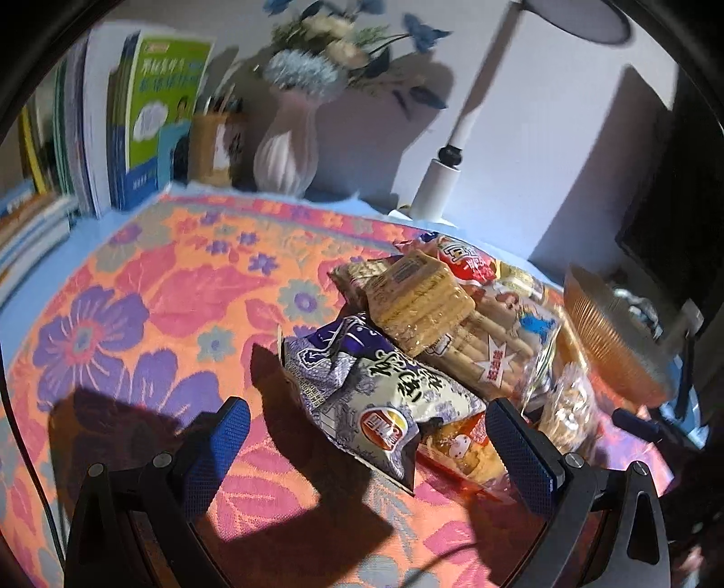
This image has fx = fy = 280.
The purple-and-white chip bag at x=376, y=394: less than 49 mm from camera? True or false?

false

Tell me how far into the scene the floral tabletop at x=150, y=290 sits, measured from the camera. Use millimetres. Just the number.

174

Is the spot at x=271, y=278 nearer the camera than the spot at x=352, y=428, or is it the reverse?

spot at x=352, y=428

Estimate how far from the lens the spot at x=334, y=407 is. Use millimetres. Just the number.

124

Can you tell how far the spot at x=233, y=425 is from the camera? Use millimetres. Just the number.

92

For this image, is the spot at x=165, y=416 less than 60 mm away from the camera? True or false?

false

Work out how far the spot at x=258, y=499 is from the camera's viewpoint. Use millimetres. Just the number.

112

